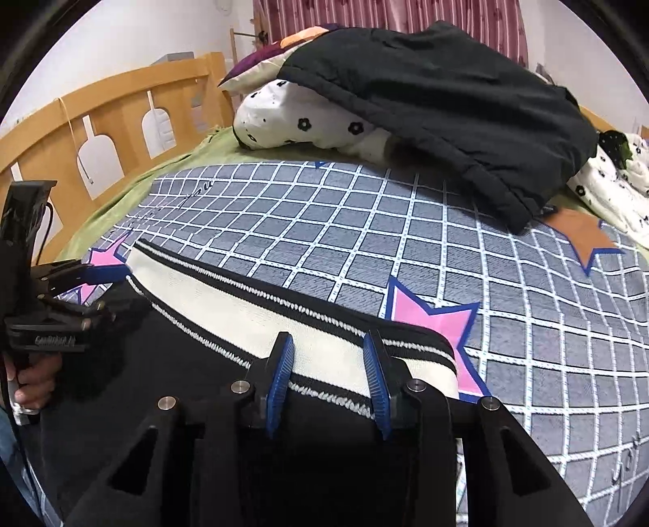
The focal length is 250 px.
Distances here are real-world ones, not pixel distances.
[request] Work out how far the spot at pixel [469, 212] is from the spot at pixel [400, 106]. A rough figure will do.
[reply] I get 16 cm.
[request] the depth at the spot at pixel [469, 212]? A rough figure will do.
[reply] That's 27 cm.
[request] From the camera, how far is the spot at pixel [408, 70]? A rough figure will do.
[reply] Around 24 cm.
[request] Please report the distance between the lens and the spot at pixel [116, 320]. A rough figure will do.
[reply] It's about 14 cm away.
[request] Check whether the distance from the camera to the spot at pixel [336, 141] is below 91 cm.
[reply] yep
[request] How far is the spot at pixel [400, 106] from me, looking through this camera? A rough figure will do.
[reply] About 26 cm.
